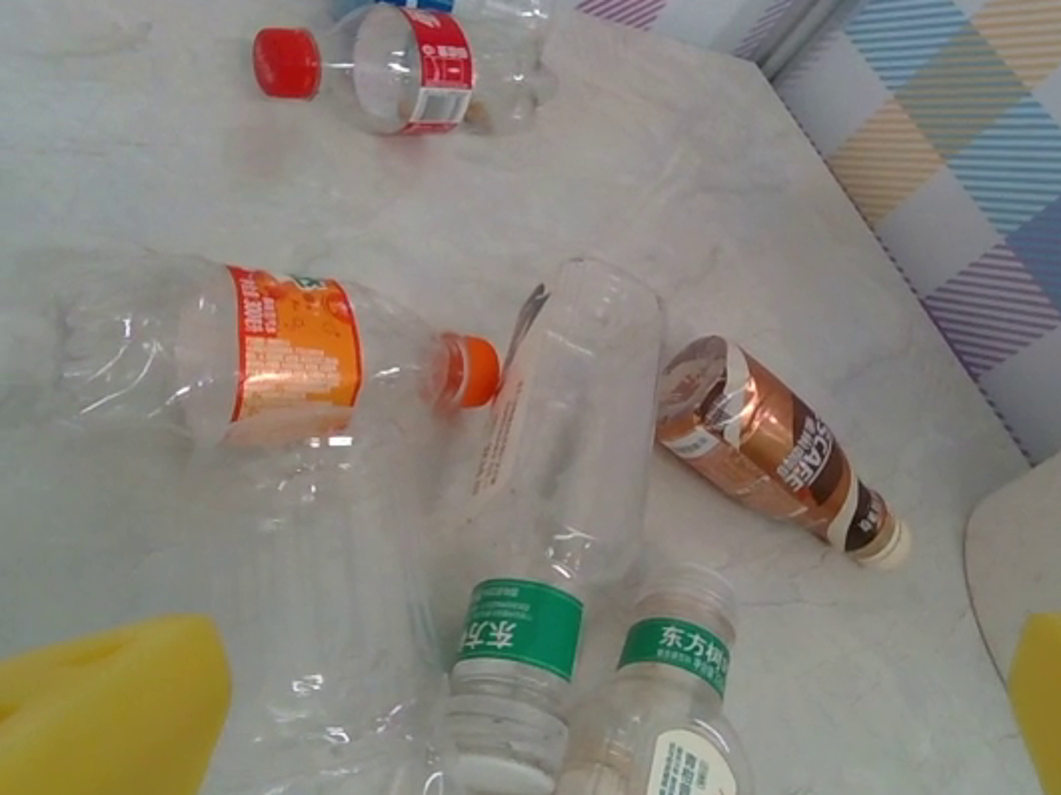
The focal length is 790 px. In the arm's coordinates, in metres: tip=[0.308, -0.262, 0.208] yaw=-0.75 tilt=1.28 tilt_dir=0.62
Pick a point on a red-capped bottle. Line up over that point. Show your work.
Red-capped bottle: pixel (394, 68)
Spot straight below the gripper: below the picture
Error right in the picture: about -0.041 m
Error up in the picture: about 0.321 m
Picture right, in the arm's axes = (cos(yaw), sin(yaw)) = (cos(-0.75), sin(-0.75)) = (0.732, -0.682)
Picture up, in the arm's axes = (-sin(yaw), cos(yaw)) = (0.682, 0.732)
Move = error right * picture right + error up * picture up = -0.041 * (0.732, -0.682) + 0.321 * (0.682, 0.732) = (0.189, 0.263) m
Target = tip + move = (0.308, -0.262) + (0.189, 0.263) = (0.497, 0.001) m
Distance to move = sqrt(0.189^2 + 0.263^2) = 0.324 m
Lined up already (within 0.02 m)? 0.324 >= 0.02, so no
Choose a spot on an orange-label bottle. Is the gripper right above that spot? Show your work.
Orange-label bottle: pixel (284, 358)
Spot straight below the gripper: below the picture
Error right in the picture: about -0.039 m
Error up in the picture: about 0.133 m
Picture right, in the arm's axes = (cos(yaw), sin(yaw)) = (cos(-0.75), sin(-0.75)) = (0.732, -0.682)
Picture up, in the arm's axes = (-sin(yaw), cos(yaw)) = (0.682, 0.732)
Move = error right * picture right + error up * picture up = -0.039 * (0.732, -0.682) + 0.133 * (0.682, 0.732) = (0.062, 0.124) m
Target = tip + move = (0.308, -0.262) + (0.062, 0.124) = (0.370, -0.138) m
Distance to move = sqrt(0.062^2 + 0.124^2) = 0.139 m
Lined up (within 0.02 m)? 0.139 >= 0.02, so no
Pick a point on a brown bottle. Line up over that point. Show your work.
Brown bottle: pixel (764, 448)
Spot straight below the gripper: below the picture
Error right in the picture: about 0.169 m
Error up in the picture: about 0.183 m
Picture right, in the arm's axes = (cos(yaw), sin(yaw)) = (cos(-0.75), sin(-0.75)) = (0.732, -0.682)
Picture up, in the arm's axes = (-sin(yaw), cos(yaw)) = (0.682, 0.732)
Move = error right * picture right + error up * picture up = 0.169 * (0.732, -0.682) + 0.183 * (0.682, 0.732) = (0.249, 0.019) m
Target = tip + move = (0.308, -0.262) + (0.249, 0.019) = (0.557, -0.243) m
Distance to move = sqrt(0.249^2 + 0.019^2) = 0.250 m
Lined up already (within 0.02 m)? 0.250 >= 0.02, so no
